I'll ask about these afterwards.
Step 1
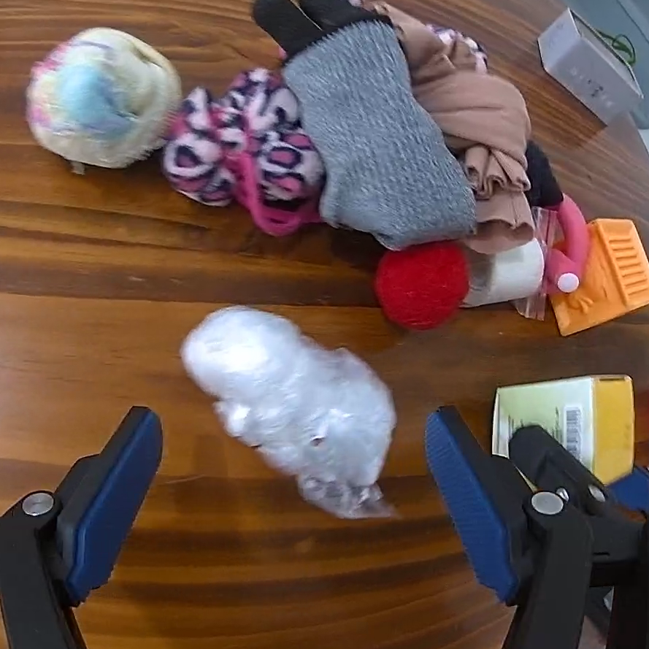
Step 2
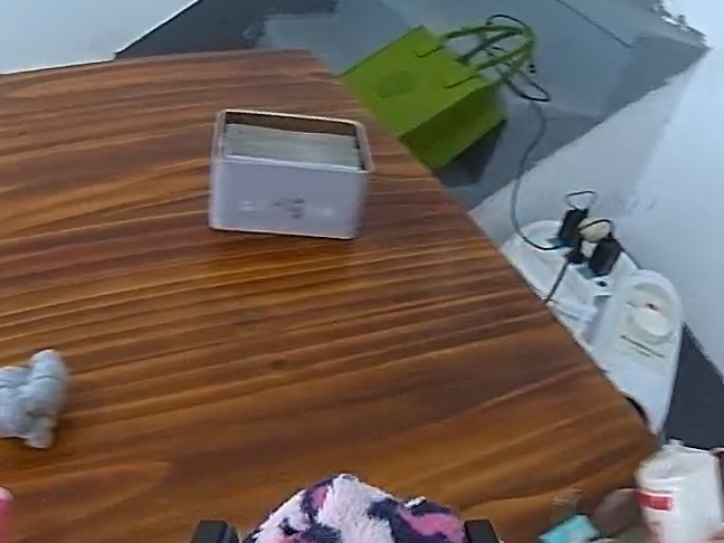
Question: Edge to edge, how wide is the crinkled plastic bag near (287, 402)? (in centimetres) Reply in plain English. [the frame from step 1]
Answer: The width across the crinkled plastic bag near (287, 402) works out to 4.7 centimetres.

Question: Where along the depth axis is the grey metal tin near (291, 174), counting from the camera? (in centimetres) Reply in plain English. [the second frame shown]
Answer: The distance between the camera and the grey metal tin near (291, 174) comes out to 45.4 centimetres.

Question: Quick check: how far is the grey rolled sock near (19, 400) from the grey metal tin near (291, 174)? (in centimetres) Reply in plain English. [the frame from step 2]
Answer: As the crow flies, the grey rolled sock near (19, 400) to the grey metal tin near (291, 174) is 23.8 centimetres.

